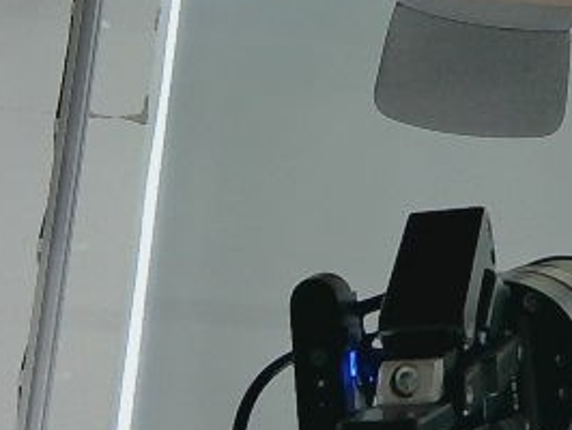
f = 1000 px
### distance the surface at (63,252) and the surface at (155,205)
Options: 3.9 ft | 2.0 ft | 1.1 ft
3.9 ft

### Is the gap between the camera and the surface at (63,252) smaller than 7 ft?
Options: No | Yes
Yes

### How far away does the surface at (551,166) sit from the point where this was shot?
Options: 7.8 ft | 15.8 ft
7.8 ft

### Roughly how much farther back than the surface at (396,392) is the surface at (155,205)?
Options: 32.3 ft | 7.1 ft | 15.2 ft
7.1 ft

### does the surface at (89,65) sit closer to the lens than the surface at (416,67) does
Options: No | Yes
Yes

### What is the depth value of the surface at (476,74)?
Options: 13.8 ft | 3.3 ft | 1.6 ft | 6.7 ft
6.7 ft

### Can you measure the surface at (551,166) to the surface at (416,67)?
Options: 1.8 ft | 2.8 ft | 4.4 ft | 1.1 ft
1.8 ft

### How far is the surface at (476,74) from the surface at (89,65)?
Options: 6.9 ft | 10.4 ft | 4.6 ft | 3.1 ft
3.1 ft

